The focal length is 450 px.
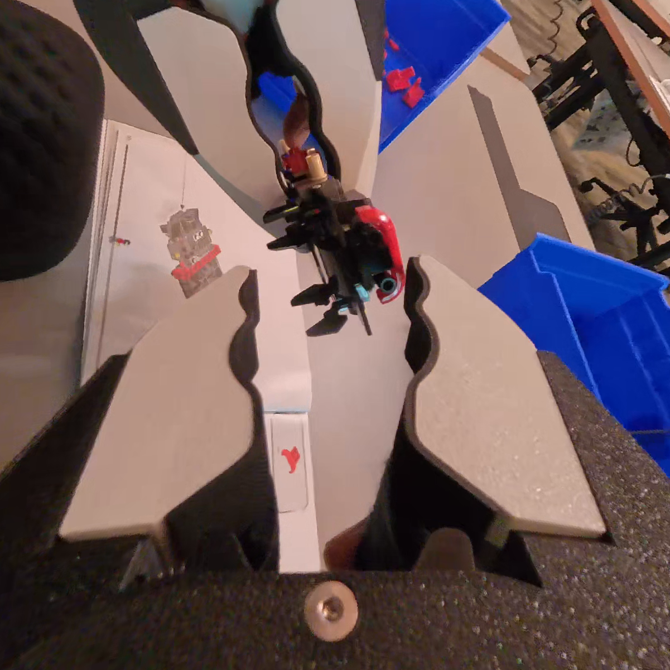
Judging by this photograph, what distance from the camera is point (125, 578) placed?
5.9 cm

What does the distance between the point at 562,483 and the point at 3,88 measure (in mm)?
307

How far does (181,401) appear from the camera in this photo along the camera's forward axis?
0.082 m

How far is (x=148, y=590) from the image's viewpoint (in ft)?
0.178

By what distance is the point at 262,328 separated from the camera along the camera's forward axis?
0.947 feet

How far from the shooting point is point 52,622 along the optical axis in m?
0.055

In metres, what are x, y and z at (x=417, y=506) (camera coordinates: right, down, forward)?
(0.014, 0.028, 0.076)

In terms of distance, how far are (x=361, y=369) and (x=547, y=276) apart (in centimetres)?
14.8

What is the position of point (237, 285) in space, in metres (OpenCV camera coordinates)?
(-0.025, -0.013, 0.113)

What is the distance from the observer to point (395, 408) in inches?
12.96

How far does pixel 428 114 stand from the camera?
1.694 ft

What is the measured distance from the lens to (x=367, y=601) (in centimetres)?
5.3

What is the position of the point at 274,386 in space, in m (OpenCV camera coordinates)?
(-0.037, 0.030, 0.273)

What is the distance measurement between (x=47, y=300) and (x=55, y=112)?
4.27 inches

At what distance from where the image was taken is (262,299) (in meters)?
0.297
